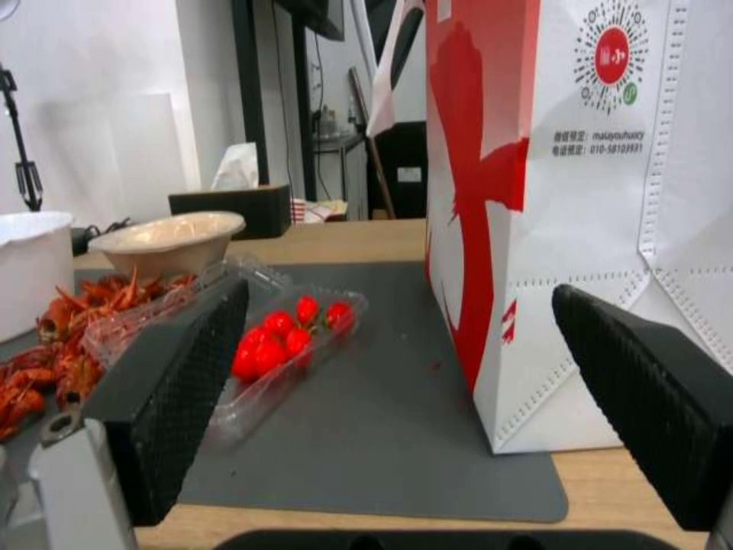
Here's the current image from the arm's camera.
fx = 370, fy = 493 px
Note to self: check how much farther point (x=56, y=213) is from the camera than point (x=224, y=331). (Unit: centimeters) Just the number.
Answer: 45.6
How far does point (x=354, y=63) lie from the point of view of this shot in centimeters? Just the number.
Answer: 263.8
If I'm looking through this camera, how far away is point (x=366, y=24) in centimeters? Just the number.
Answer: 118.7
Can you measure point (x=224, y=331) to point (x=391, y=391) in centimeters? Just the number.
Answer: 24.2
